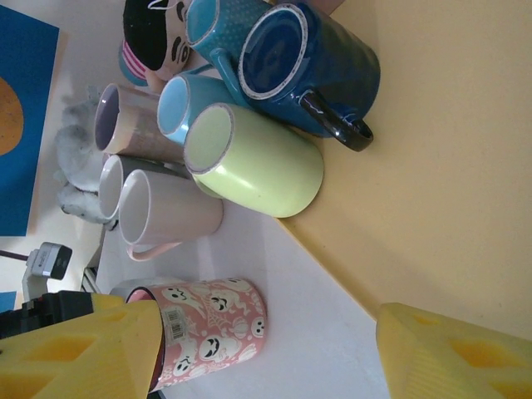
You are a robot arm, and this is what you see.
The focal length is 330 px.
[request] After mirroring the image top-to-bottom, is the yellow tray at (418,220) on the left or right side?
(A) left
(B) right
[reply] (B)
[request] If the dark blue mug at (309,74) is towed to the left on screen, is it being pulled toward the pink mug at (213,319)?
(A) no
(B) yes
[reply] (B)
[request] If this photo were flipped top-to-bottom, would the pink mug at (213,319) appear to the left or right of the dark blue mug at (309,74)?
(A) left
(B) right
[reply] (A)
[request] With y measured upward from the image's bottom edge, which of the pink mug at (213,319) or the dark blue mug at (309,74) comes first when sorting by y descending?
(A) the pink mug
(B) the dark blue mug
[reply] (B)
